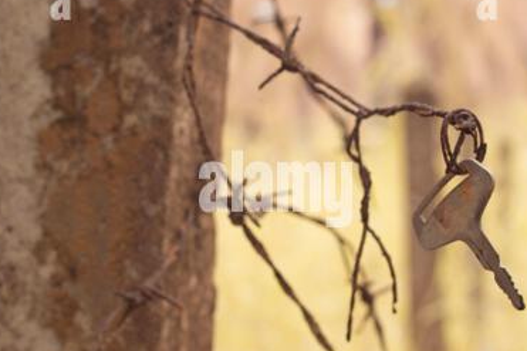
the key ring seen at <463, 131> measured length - 2.2 cm
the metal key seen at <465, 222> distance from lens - 49.3 cm
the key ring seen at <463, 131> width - 1.5 cm
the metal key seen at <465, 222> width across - 2.9 cm
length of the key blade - 3.0 cm
